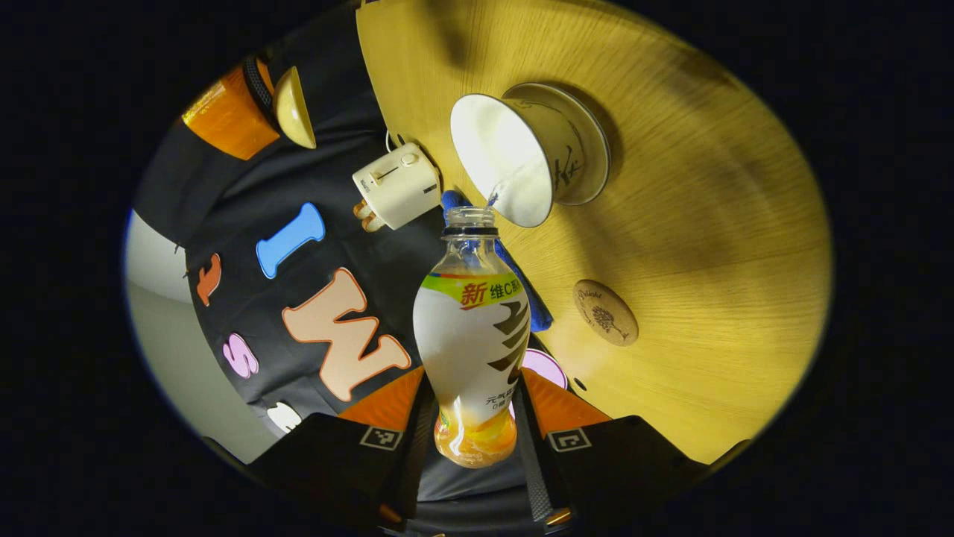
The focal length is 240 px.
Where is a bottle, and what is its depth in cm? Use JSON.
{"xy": [472, 306], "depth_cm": 9.4}
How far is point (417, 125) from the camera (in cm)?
33.2
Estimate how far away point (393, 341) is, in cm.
59.2
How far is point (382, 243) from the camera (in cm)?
63.0
